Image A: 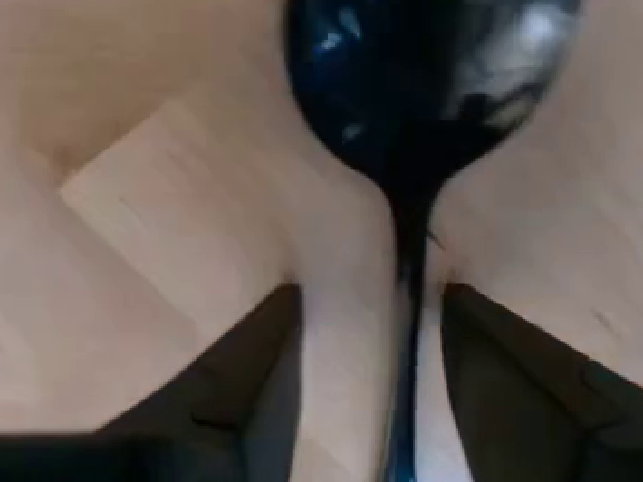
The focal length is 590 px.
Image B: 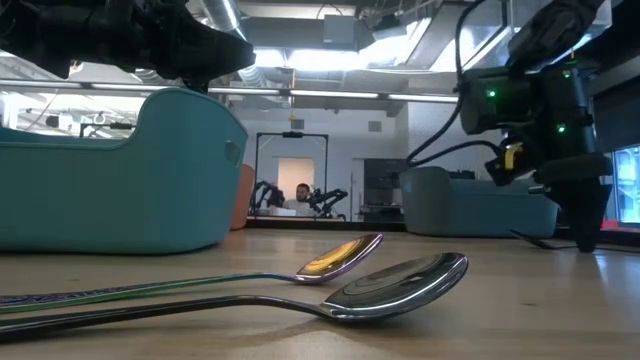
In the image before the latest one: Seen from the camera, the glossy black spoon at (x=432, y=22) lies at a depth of 8 centimetres.
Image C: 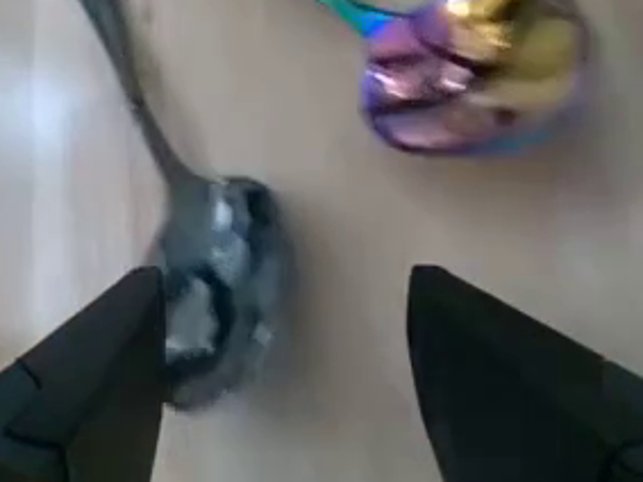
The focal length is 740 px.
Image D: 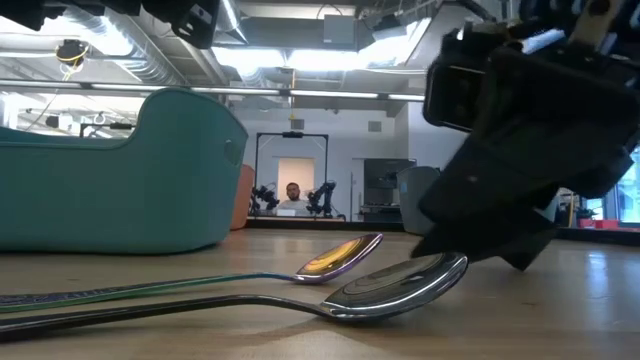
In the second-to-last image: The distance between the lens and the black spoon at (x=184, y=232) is 14 centimetres.
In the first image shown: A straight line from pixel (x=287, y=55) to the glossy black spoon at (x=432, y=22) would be 2 centimetres long.
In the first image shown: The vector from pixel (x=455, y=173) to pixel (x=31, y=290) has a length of 7 centimetres.
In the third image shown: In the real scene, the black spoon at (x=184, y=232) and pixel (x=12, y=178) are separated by 9 centimetres, point to point.
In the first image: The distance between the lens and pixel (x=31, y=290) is 10 centimetres.
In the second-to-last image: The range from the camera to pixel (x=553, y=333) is 9 centimetres.
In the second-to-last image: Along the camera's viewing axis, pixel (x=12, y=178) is 21 centimetres out.
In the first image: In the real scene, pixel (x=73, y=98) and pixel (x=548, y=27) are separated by 7 centimetres, point to point.
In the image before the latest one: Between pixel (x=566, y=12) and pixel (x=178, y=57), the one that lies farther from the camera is pixel (x=178, y=57).
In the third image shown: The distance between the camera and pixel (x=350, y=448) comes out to 12 centimetres.
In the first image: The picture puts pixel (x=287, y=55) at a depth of 8 centimetres.
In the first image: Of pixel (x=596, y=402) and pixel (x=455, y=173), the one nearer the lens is pixel (x=596, y=402).
